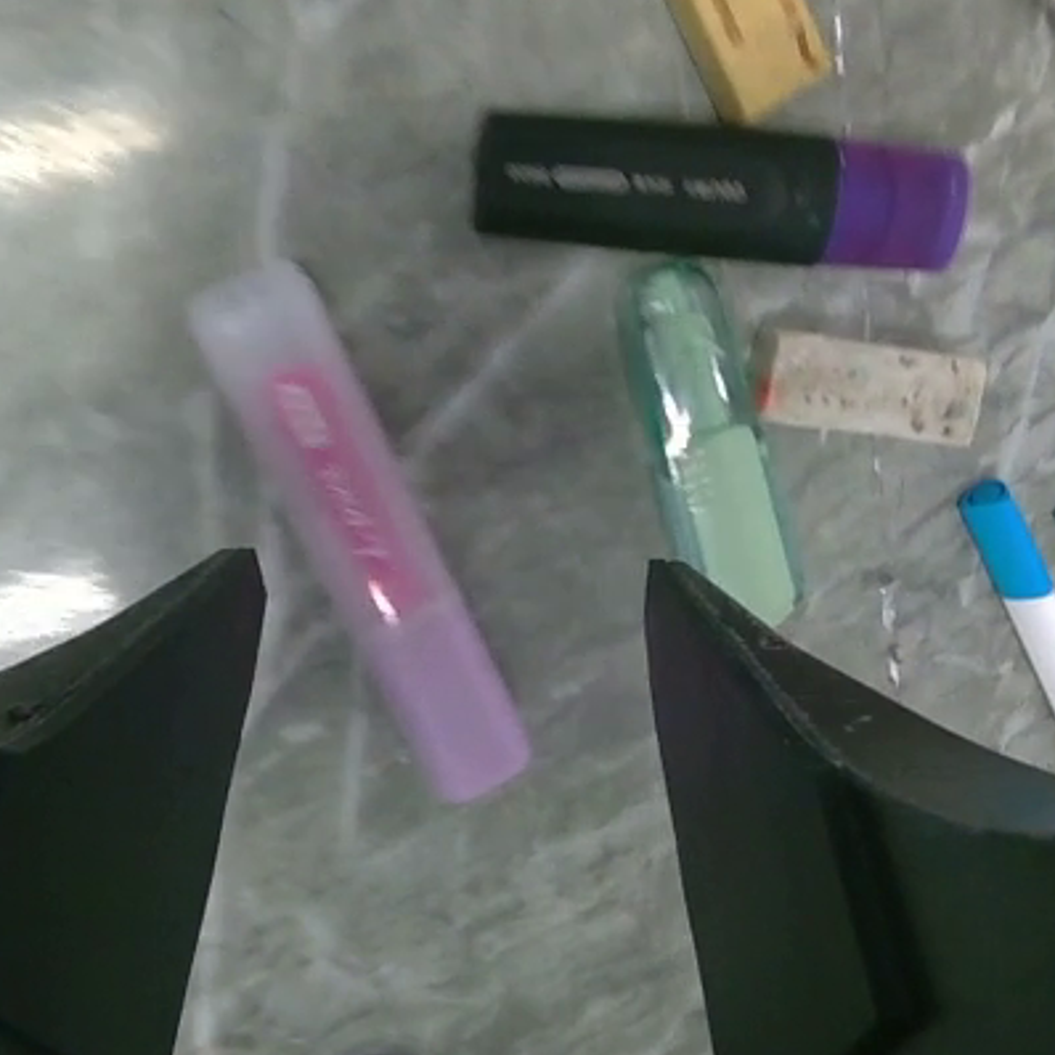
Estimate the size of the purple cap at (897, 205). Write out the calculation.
Actual span ≈ 2.5 cm
Edge pixels: (891, 267), (903, 146)
Span in pixels = √((903 − 891)² + (267 − 146)²) = 122 px
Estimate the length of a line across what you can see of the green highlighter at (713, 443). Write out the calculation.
Actual span ≈ 2.3 cm
Edge pixels: (652, 459), (755, 433)
Span in pixels = √((755 − 652)² + (459 − 433)²) = 106 px
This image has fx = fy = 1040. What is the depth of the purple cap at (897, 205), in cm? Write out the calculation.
Depth = focal length × actual span ÷ span in pixels = 1040 × 2.5 ÷ 122 = 21.3 cm
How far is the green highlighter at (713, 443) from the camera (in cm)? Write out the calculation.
Depth = focal length × actual span ÷ span in pixels = 1040 × 2.3 ÷ 106 = 22.6 cm
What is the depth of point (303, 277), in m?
0.197
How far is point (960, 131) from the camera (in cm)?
23.3
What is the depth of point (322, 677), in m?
0.224
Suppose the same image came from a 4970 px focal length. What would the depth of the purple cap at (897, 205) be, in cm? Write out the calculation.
Depth = focal length × actual span ÷ span in pixels = 4970 × 2.5 ÷ 122 = 101.8 cm
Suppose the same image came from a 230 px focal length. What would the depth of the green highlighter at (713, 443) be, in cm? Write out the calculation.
Depth = focal length × actual span ÷ span in pixels = 230 × 2.3 ÷ 106 = 5.0 cm
